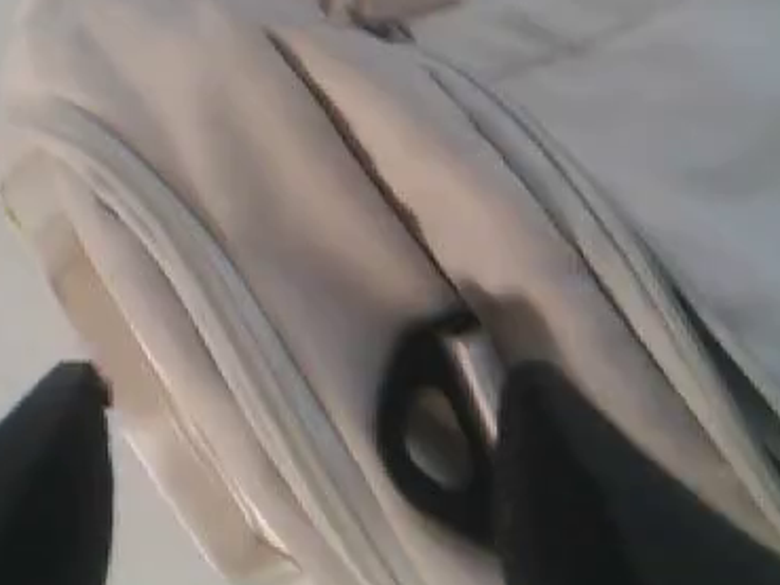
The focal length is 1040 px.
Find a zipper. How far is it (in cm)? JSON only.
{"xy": [288, 419], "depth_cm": 20.2}
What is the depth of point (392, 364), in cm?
21.5
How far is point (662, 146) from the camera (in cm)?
33.0
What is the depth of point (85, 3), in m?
0.256
